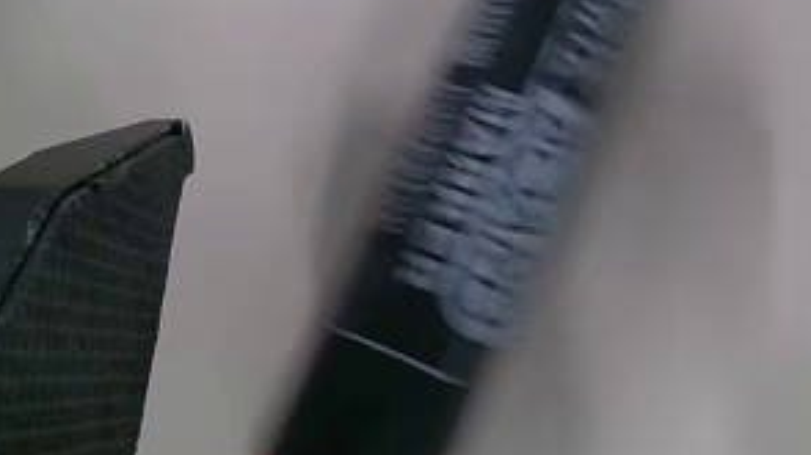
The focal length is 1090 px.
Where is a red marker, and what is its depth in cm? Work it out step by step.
Position in the image: (525, 89)
Opposite edges: (457, 42), (603, 113)
Size in pixels = √((603 - 457)² + (113 - 42)²) = 162 px
True size ≈ 1.7 cm
Distance = focal length · true size / size in pixels = 1090 · 1.7 / 162 = 11.4 cm
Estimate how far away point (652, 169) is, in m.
0.12
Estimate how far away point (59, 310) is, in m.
0.07
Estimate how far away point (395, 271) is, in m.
0.11
